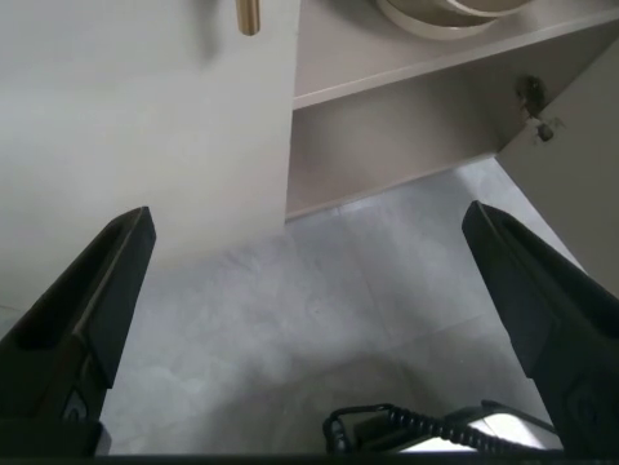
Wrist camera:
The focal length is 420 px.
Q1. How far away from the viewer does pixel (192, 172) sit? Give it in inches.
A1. 13.2

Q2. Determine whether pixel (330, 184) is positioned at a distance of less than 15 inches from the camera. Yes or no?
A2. no

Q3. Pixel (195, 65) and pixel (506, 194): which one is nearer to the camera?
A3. pixel (195, 65)

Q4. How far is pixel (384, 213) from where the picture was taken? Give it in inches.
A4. 29.0

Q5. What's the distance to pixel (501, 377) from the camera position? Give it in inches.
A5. 27.2

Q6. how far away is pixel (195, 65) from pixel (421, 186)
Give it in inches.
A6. 23.4

